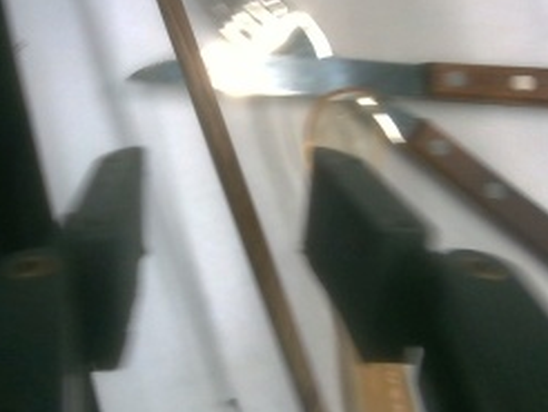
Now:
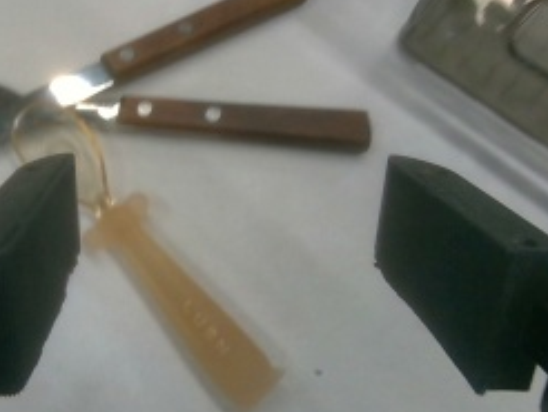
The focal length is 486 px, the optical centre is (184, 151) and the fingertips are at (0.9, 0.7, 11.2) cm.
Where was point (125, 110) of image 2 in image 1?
[420, 136]
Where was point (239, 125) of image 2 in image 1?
[509, 215]
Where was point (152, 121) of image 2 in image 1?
[435, 160]
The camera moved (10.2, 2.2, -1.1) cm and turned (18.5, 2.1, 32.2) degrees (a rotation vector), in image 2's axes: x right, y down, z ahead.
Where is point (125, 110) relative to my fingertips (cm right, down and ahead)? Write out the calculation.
In image 1: (420, 136)
Lens distortion: small
Without the rotation = (420, 136) rotated by (-18.5, -2.1, -32.2) degrees = (398, 168)
Shift in x = 398 − 125 = 273 px
Pixels from centre = 398 − 184 = 214 px
Depth = (focal length × move right − pixels from centre × move ahead) / shift = (486 × 10.2 − 214 × (-1.1)) / 273 = (4957.2 − (-235.4)) / 273 = 5192.6 / 273 = 19.0 cm
Right of the camera = (x − centre x) × depth / focal length = (125 − 184) × 19.0 / 486 = -2.3 cm
Down from the camera = (y − centre y) × depth / focal length = (110 − 151) × 19.0 / 486 = -1.6 cm
From the fingertips = (right, down, depth) − fingertips = (-2.3, -1.6, 19.0) − (0.9, 0.7, 11.2) = (-3.2, -2.3, 7.8) cm
Between the fingers? no
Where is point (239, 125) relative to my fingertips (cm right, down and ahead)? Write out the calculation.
In image 1: (509, 215)
Lens distortion: small
Without the rotation = (509, 215) rotated by (-18.5, -2.1, -32.2) degrees = (522, 185)
Shift in x = 522 − 239 = 283 px
Pixels from centre = 522 − 184 = 338 px
Depth = (focal length × move right − pixels from centre × move ahead) / shift = (486 × 10.2 − 338 × (-1.1)) / 283 = (4957.2 − (-371.8)) / 283 = 5329 / 283 = 18.8 cm
Right of the camera = (x − centre x) × depth / focal length = (239 − 184) × 18.8 / 486 = 2.1 cm
Down from the camera = (y − centre y) × depth / focal length = (125 − 151) × 18.8 / 486 = -1.0 cm
From the fingertips = (right, down, depth) − fingertips = (2.1, -1.0, 18.8) − (0.9, 0.7, 11.2) = (1.2, -1.7, 7.6) cm
Between the fingers? no
